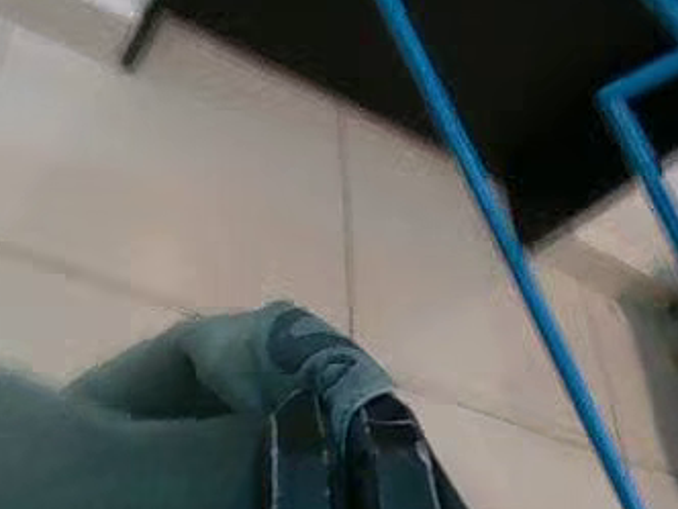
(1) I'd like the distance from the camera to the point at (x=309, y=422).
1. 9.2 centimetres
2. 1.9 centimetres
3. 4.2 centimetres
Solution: 1. 9.2 centimetres
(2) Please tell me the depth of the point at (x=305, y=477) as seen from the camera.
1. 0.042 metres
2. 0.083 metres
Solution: 2. 0.083 metres
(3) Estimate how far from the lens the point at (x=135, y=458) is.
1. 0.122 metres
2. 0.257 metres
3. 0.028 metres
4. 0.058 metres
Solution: 1. 0.122 metres
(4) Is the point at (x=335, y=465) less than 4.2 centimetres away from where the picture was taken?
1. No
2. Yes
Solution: 1. No
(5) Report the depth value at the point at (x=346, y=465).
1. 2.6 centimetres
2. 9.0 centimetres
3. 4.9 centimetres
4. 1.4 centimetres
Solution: 2. 9.0 centimetres
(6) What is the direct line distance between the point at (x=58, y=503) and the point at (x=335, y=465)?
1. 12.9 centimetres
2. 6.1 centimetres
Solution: 2. 6.1 centimetres
